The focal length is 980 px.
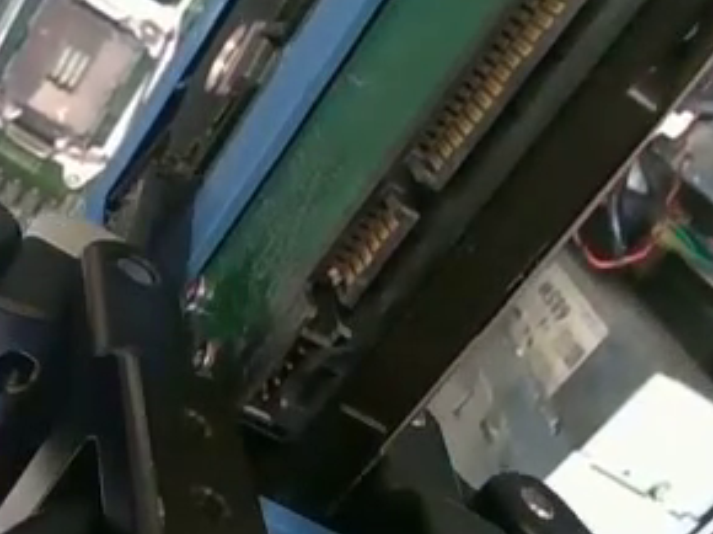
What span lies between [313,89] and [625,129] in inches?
1.67

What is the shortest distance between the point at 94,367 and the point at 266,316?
0.03 metres

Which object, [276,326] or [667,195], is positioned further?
[667,195]

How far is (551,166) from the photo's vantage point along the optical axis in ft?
0.34

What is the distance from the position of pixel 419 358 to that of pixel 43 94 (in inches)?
15.52

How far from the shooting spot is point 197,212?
14.1 centimetres

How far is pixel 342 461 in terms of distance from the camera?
0.12 metres

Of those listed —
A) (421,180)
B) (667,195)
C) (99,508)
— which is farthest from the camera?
(667,195)

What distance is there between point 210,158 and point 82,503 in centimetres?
7.9

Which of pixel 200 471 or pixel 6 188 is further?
pixel 6 188

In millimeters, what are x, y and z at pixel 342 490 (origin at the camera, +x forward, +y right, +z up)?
(117, -2, -27)

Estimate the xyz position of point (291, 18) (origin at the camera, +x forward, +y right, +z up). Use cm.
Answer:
(15.7, -1.1, 4.0)

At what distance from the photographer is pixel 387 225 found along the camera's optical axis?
0.357 feet

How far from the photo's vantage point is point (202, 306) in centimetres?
13.0

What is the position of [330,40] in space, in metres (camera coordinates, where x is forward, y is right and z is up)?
(0.131, -0.004, 0.030)

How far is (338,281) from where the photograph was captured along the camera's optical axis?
0.11m

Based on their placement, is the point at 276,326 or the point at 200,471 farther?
the point at 276,326

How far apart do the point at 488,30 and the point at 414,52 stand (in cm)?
1.3

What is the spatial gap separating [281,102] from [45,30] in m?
0.35

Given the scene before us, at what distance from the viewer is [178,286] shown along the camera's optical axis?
0.13 metres

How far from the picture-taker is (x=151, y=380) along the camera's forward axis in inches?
3.66

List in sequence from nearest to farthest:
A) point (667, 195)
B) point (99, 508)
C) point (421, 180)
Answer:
point (99, 508), point (421, 180), point (667, 195)

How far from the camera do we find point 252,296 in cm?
12.0
